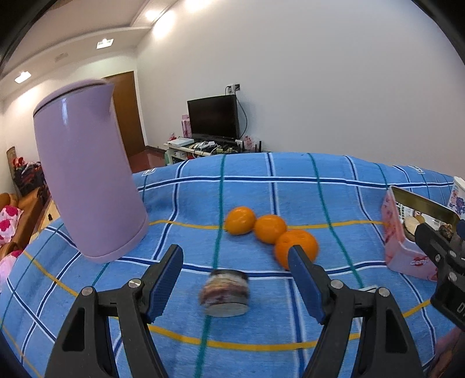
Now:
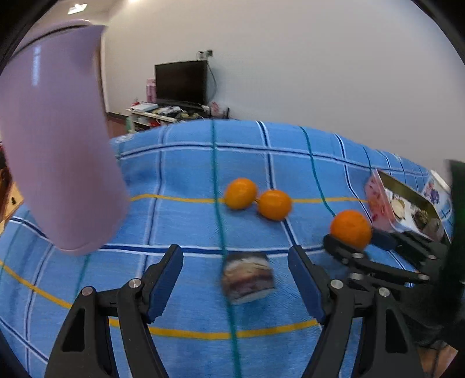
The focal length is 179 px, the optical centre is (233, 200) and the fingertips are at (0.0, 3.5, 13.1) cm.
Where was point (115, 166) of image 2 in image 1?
[137, 195]
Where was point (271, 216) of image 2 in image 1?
[265, 240]
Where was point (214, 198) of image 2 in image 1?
[219, 225]
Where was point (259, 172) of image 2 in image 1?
[264, 201]
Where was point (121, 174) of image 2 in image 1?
[143, 202]
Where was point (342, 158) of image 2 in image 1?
[353, 179]
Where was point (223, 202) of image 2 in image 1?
[225, 228]
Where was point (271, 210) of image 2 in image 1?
[265, 234]
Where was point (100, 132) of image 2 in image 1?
[123, 167]
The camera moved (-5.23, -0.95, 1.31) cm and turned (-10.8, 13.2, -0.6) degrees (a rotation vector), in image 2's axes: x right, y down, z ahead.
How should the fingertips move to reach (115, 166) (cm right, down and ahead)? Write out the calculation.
In image 1: (137, 195)
Lens distortion: too large to triangulate
Depth by eye ≈ 17.0 cm
Right of the camera ≈ -13.6 cm
Down from the camera ≈ -3.9 cm
From the fingertips = (right, down, depth) - fingertips = (-13.6, -3.9, 17.0) - (0.0, 3.5, 13.1) = (-13.6, -7.4, 3.9) cm
Is that point where the fingertips would close? no
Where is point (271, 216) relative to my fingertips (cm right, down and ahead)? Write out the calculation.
In image 1: (265, 240)
Lens distortion: small
Without the rotation = (265, 240) rotated by (10.8, -13.2, 0.6) degrees = (223, 205)
Disparity in x = 223 - 271 = -48 px
Pixels from centre = 223 - 233 = -10 px
Depth = (focal length · move right - pixels from centre · move ahead) / disparity = (179 · (-5.23) - (-10) · 1.31) / (-48) = (-936.17 - (-13.1)) / (-48) = -923.07 / (-48) = 19.2 cm
Right of the camera = (x - centre x) · depth / focal length = (271 - 233) · 19.2 / 179 = 4.1 cm
Down from the camera = (y - centre y) · depth / focal length = (216 - 200) · 19.2 / 179 = 1.7 cm
From the fingertips = (right, down, depth) - fingertips = (4.1, 1.7, 19.2) - (0.0, 3.5, 13.1) = (4.1, -1.8, 6.1) cm
Is that point where the fingertips would close? no
